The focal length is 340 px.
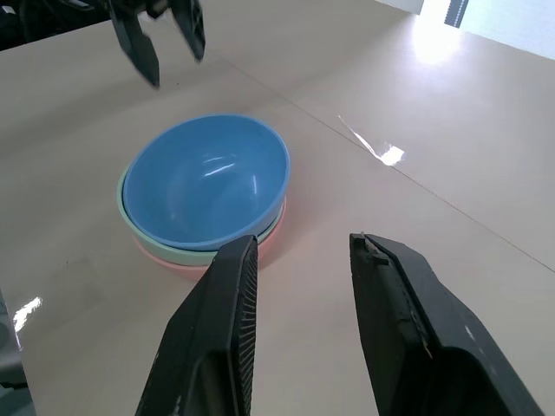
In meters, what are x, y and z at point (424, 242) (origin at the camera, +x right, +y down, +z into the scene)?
(0.144, 0.033, 0.324)

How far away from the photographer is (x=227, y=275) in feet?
0.24

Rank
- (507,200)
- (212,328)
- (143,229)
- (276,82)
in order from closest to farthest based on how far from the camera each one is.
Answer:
(212,328) < (143,229) < (507,200) < (276,82)

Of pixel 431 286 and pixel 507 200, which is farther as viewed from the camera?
pixel 507 200

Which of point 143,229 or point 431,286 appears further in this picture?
point 143,229

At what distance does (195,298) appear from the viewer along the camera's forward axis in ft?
0.23

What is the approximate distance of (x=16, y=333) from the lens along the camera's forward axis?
0.29 m

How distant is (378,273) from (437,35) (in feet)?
2.22

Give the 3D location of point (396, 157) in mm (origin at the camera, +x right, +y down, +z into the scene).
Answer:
(146, -60, 402)

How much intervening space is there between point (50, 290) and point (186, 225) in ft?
0.47

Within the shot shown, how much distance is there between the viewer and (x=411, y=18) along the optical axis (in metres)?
0.65

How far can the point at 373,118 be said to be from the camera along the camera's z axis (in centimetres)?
44.9

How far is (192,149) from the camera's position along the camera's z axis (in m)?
0.32

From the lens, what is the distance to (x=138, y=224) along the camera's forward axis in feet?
0.84

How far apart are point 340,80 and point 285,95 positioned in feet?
0.31

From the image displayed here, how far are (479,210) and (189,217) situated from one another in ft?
0.95

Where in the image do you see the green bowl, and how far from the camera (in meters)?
(165, 251), 0.248 meters

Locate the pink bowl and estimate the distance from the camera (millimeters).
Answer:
(192,271), 271 millimeters

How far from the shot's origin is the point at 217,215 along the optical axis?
0.32m
